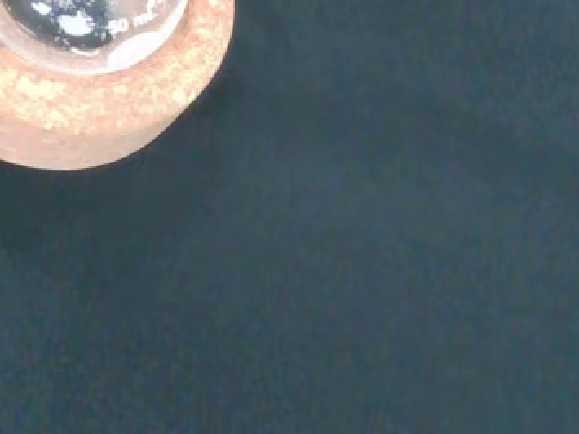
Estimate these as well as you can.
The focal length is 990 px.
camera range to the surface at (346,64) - 29 cm.
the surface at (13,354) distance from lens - 23 cm.
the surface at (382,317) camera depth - 28 cm.
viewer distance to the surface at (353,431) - 26 cm.
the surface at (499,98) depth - 31 cm.
